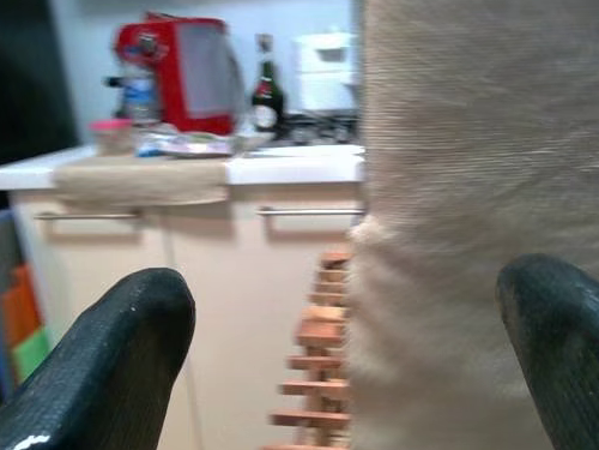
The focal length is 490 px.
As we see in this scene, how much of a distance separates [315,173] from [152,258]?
0.348 m

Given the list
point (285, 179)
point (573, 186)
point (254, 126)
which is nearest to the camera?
point (573, 186)

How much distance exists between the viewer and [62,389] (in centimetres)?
6.1

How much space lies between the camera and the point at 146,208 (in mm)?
887

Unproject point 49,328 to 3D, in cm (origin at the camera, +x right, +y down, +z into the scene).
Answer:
(-50.7, 21.0, 98.5)

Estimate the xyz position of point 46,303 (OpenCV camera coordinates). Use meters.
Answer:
(-0.506, 0.156, 0.970)

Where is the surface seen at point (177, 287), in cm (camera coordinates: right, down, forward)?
(-2.3, 1.2, 9.2)

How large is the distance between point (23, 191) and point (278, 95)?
597 millimetres

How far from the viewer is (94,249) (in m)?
0.923

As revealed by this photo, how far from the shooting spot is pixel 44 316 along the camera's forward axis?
97.9 centimetres

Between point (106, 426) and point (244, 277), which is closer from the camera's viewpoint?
point (106, 426)

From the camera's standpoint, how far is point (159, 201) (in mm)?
865

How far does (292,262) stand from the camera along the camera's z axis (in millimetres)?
871

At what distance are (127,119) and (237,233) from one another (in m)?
0.377

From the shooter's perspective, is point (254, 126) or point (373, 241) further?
point (254, 126)

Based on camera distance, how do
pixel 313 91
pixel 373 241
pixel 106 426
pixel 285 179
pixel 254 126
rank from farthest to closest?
pixel 254 126 → pixel 313 91 → pixel 285 179 → pixel 373 241 → pixel 106 426

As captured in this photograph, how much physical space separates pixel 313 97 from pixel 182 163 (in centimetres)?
33.6

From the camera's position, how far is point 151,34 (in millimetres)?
1043

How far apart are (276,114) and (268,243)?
1.438 feet

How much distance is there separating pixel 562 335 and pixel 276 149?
0.834 m

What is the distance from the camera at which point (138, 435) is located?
7.5cm

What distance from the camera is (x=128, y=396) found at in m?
0.071

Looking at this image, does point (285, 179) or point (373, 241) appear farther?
point (285, 179)
